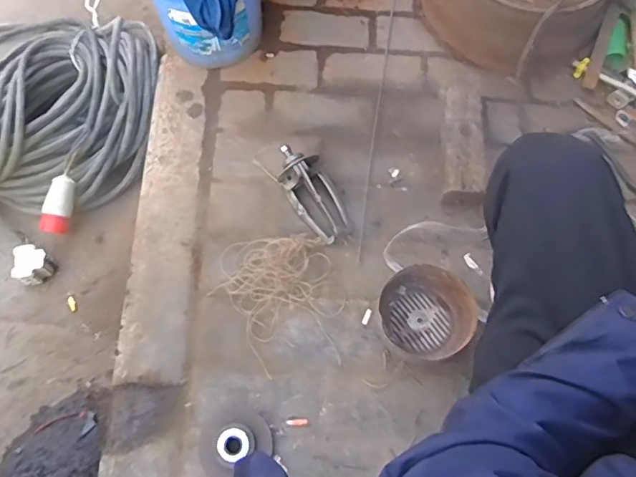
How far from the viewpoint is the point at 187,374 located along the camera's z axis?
95.9 cm

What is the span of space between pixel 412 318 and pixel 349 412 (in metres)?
0.215

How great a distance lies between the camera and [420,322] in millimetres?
989

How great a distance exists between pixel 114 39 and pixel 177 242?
0.554 metres

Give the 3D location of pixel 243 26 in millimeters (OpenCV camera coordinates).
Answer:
(-170, -482, 1158)

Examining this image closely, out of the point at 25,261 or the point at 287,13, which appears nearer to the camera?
the point at 25,261

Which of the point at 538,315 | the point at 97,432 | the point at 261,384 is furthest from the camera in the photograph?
the point at 97,432

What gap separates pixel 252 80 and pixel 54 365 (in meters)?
0.798

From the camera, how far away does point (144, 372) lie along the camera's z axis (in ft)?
3.108

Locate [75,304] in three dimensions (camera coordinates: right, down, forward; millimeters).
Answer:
(-565, 153, 1190)

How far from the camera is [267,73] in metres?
1.244

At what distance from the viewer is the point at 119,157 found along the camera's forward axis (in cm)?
124.2

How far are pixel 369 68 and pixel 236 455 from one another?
0.912 meters

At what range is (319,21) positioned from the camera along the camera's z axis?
1314 mm

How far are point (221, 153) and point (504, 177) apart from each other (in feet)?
2.285

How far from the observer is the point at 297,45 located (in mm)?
1285

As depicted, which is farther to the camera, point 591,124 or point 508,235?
point 591,124

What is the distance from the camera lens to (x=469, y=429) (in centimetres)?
38.8

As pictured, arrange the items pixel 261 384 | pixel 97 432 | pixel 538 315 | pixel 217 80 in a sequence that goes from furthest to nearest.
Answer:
pixel 217 80 > pixel 97 432 > pixel 261 384 > pixel 538 315

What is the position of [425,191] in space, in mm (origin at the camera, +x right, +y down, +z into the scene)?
(234, -103, 1116)

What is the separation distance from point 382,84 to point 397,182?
0.880 ft

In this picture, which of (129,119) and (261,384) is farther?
(129,119)

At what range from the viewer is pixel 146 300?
3.285 feet
